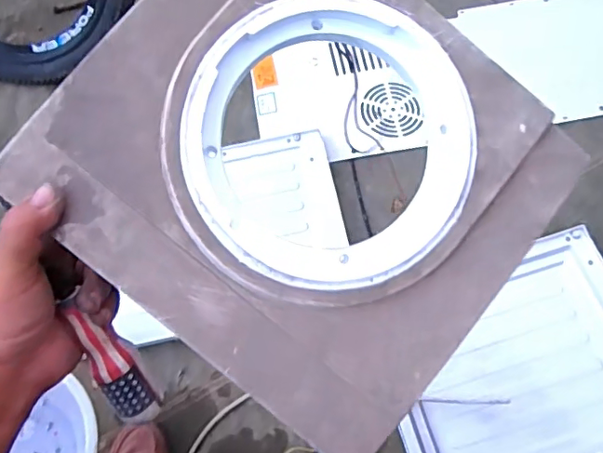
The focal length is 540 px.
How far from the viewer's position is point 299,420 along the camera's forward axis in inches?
13.78

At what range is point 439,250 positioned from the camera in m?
0.34

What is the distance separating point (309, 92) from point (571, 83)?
478 millimetres

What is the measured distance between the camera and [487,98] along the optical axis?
33.8 centimetres

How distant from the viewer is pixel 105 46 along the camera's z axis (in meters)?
0.33

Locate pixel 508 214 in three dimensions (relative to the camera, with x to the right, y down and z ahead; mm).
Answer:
(136, -9, 351)

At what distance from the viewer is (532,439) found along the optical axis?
73.0cm

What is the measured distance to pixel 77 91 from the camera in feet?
1.06

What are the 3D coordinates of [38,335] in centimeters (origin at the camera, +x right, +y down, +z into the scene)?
(-16.2, 6.6, 34.3)

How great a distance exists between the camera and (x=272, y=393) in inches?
13.62

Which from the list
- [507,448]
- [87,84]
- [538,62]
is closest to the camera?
[87,84]

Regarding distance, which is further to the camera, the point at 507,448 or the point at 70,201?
the point at 507,448

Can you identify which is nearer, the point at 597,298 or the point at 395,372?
the point at 395,372

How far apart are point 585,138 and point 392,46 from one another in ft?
2.32

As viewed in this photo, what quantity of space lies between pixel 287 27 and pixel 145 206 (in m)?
0.14

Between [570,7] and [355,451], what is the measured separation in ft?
3.24

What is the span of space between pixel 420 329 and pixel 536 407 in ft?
1.61

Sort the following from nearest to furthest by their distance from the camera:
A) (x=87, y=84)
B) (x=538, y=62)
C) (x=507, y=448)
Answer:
(x=87, y=84), (x=507, y=448), (x=538, y=62)

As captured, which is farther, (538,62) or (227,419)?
(538,62)

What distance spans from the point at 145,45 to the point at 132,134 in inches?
2.25

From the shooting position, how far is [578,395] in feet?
2.42

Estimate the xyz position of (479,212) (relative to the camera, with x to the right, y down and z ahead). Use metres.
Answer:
(0.114, -0.010, 0.342)

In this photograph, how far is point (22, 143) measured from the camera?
1.061ft
